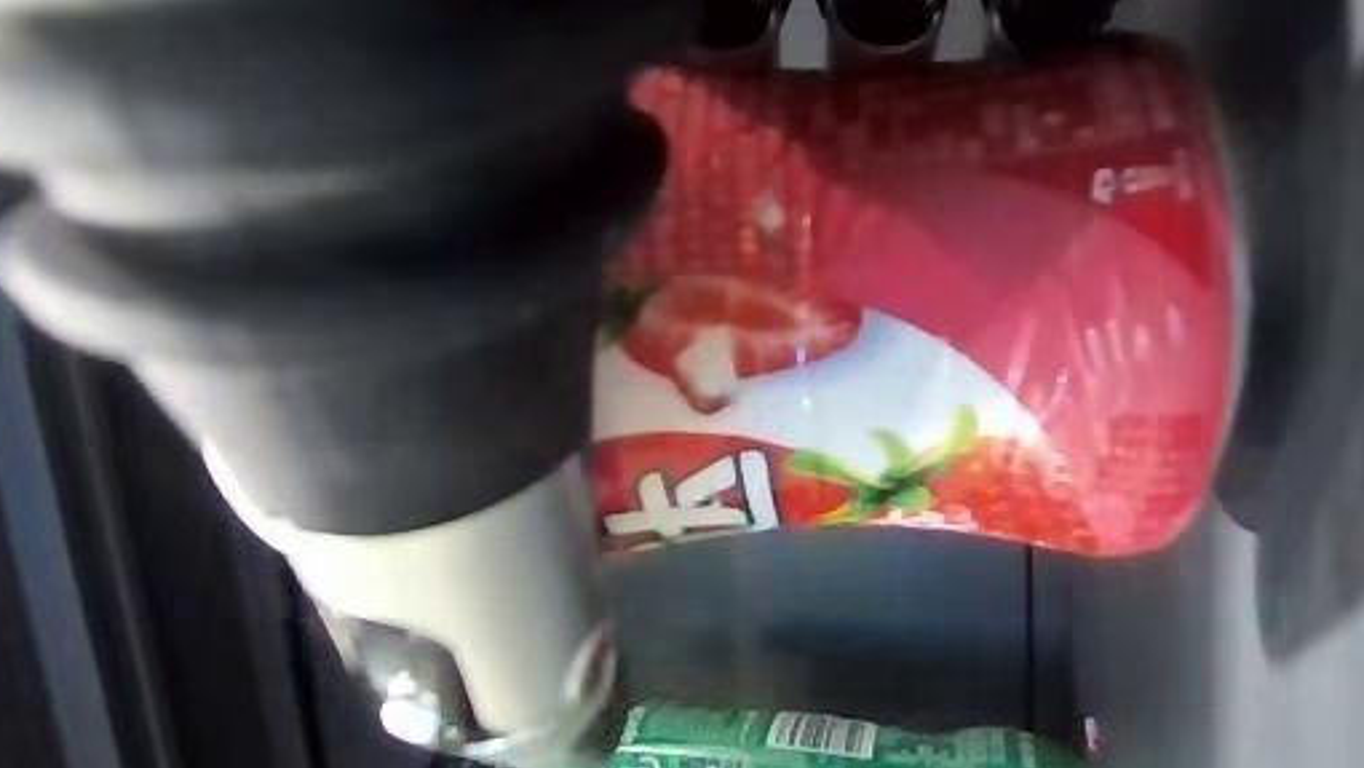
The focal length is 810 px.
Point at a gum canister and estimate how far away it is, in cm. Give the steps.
Location: (932, 293)
Edges: (914, 526), (927, 68)
Apparent size = √((927 − 914)² + (526 − 68)²) = 458 px
True size ≈ 5.2 cm
Depth = focal length × true size ÷ apparent size = 810 × 5.2 ÷ 458 = 9.2 cm
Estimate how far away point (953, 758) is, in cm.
25.3
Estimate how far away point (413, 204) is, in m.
0.050
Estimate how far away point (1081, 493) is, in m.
0.089
